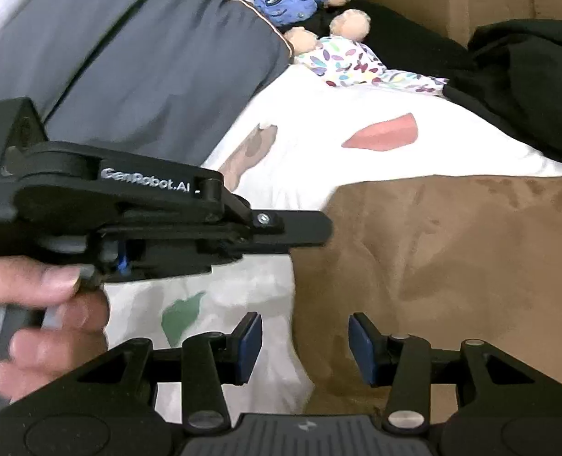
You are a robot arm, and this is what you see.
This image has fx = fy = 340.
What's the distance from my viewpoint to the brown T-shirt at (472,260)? approximately 232 millimetres
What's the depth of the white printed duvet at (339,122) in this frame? approximately 371 millimetres
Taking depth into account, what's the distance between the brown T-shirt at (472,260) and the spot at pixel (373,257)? approximately 82 millimetres
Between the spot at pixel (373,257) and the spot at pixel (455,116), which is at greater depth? the spot at pixel (455,116)
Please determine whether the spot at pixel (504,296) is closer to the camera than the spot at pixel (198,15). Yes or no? yes
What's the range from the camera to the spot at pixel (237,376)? approximately 89 millimetres
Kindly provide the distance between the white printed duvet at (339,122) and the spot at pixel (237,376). approximately 333 millimetres
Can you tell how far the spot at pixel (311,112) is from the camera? approximately 411 millimetres
